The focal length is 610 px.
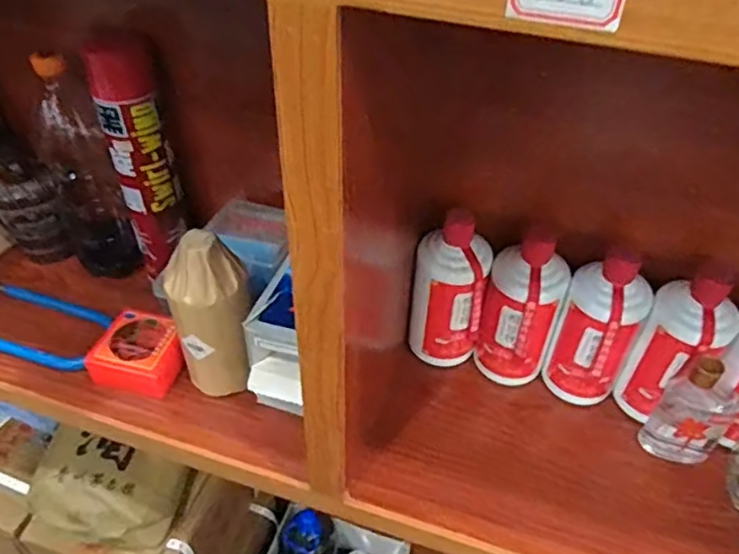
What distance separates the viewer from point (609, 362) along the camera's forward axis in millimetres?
611

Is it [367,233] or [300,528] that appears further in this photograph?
[300,528]

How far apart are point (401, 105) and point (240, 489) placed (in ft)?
2.691

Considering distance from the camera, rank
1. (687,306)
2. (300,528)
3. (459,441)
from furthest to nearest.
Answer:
(300,528), (459,441), (687,306)

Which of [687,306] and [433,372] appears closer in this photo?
[687,306]

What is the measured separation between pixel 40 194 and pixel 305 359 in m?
0.475

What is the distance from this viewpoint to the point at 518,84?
54.0 centimetres

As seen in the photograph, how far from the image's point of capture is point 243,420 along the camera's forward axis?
63.5 centimetres

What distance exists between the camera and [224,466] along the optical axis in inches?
23.87

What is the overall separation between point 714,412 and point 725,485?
0.259ft

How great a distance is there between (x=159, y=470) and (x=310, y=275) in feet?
2.023

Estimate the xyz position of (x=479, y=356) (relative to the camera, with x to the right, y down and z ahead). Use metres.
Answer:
(0.122, 0.088, 0.676)

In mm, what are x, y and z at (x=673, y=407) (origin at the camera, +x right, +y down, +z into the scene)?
(305, 131, 612)

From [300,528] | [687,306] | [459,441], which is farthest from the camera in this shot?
[300,528]

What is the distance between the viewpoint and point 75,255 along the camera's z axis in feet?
2.637

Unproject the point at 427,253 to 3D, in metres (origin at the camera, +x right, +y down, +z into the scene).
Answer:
(0.059, -0.024, 0.623)

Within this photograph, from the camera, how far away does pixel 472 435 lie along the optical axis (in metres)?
0.644

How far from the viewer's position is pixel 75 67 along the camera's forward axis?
636 millimetres

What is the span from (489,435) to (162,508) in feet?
1.606

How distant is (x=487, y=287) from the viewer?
0.616 meters

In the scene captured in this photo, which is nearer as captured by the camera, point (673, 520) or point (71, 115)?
point (673, 520)

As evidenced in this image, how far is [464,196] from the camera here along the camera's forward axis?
0.604m

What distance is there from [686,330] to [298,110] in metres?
0.433
